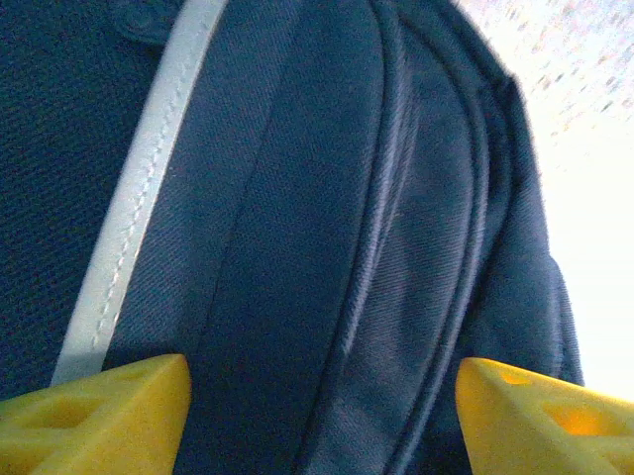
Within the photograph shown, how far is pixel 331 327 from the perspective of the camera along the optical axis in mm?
97

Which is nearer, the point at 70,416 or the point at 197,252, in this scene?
the point at 70,416

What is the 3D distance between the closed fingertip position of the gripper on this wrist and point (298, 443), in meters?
0.022

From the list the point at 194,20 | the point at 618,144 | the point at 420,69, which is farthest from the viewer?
the point at 618,144

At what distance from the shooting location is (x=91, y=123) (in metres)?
0.095

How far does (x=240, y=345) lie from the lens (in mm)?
97

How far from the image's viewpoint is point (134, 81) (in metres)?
0.098

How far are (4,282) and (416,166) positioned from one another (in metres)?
0.108

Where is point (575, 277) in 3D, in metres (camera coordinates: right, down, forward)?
(0.129, 0.020, 0.190)

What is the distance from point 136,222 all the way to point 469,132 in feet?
0.313

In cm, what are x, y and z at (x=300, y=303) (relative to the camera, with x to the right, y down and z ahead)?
(-0.4, 1.7, 9.8)

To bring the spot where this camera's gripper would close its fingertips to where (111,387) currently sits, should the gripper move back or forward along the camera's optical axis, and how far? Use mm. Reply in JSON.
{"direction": "back", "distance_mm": 20}

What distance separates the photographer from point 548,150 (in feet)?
0.614

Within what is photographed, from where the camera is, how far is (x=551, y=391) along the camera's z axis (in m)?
0.072

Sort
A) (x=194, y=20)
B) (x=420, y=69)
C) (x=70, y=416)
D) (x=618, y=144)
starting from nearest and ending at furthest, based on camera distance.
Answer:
(x=70, y=416)
(x=194, y=20)
(x=420, y=69)
(x=618, y=144)

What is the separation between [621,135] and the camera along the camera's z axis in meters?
0.184

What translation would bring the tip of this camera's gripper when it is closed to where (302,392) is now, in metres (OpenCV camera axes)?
(-0.005, 0.006, 0.006)

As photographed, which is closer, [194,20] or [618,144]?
[194,20]

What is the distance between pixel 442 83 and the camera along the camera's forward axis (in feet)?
0.381

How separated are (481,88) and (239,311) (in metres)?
0.105

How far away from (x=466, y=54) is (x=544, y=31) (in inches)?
3.50

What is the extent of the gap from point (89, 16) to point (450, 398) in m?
0.150

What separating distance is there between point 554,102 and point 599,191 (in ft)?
0.161

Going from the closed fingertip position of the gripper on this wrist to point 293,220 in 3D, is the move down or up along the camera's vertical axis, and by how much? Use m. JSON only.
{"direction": "up", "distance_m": 0.038}

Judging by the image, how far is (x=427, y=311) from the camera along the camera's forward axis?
0.362ft

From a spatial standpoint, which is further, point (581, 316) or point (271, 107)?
point (581, 316)

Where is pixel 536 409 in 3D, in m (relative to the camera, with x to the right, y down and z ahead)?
(0.038, 0.030, 0.066)
